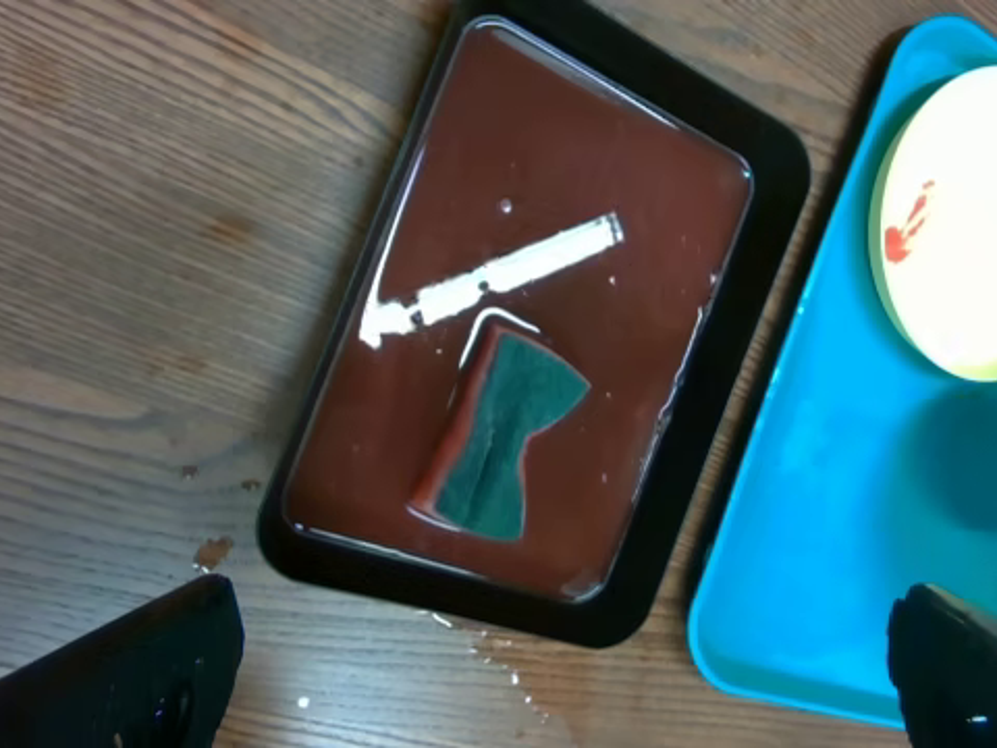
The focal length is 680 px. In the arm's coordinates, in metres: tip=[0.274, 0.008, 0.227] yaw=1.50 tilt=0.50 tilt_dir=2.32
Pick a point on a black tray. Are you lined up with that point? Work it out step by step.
Black tray: pixel (595, 622)
Where the gripper would land: (390, 398)
Error right in the picture: about 0.100 m
Error up in the picture: about -0.118 m
Picture right, in the arm's axes = (cos(yaw), sin(yaw)) = (cos(1.50), sin(1.50)) = (0.071, 0.997)
Picture up, in the arm's axes = (-sin(yaw), cos(yaw)) = (-0.997, 0.071)
Move = error right * picture right + error up * picture up = 0.100 * (0.071, 0.997) + (-0.118) * (-0.997, 0.071) = (0.125, 0.091) m
New position = tip + move = (0.274, 0.008) + (0.125, 0.091) = (0.399, 0.099) m
Distance to move = sqrt(0.125^2 + 0.091^2) = 0.155 m
Lined up (within 0.02 m)? 0.155 >= 0.02, so no
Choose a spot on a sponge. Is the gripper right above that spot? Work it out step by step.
Sponge: pixel (526, 387)
Where the gripper would land: (390, 398)
Error right in the picture: about 0.065 m
Error up in the picture: about 0.004 m
Picture right, in the arm's axes = (cos(yaw), sin(yaw)) = (cos(1.50), sin(1.50)) = (0.071, 0.997)
Picture up, in the arm's axes = (-sin(yaw), cos(yaw)) = (-0.997, 0.071)
Move = error right * picture right + error up * picture up = 0.065 * (0.071, 0.997) + 0.004 * (-0.997, 0.071) = (0.001, 0.065) m
New position = tip + move = (0.274, 0.008) + (0.001, 0.065) = (0.275, 0.073) m
Distance to move = sqrt(0.001^2 + 0.065^2) = 0.065 m
Lined up (within 0.02 m)? 0.065 >= 0.02, so no
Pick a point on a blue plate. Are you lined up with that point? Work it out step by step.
Blue plate: pixel (900, 456)
Where the gripper would land: (390, 398)
Error right in the picture: about 0.313 m
Error up in the picture: about -0.048 m
Picture right, in the arm's axes = (cos(yaw), sin(yaw)) = (cos(1.50), sin(1.50)) = (0.071, 0.997)
Picture up, in the arm's axes = (-sin(yaw), cos(yaw)) = (-0.997, 0.071)
Move = error right * picture right + error up * picture up = 0.313 * (0.071, 0.997) + (-0.048) * (-0.997, 0.071) = (0.070, 0.309) m
New position = tip + move = (0.274, 0.008) + (0.070, 0.309) = (0.344, 0.317) m
Distance to move = sqrt(0.070^2 + 0.309^2) = 0.317 m
Lined up (within 0.02 m)? 0.317 >= 0.02, so no
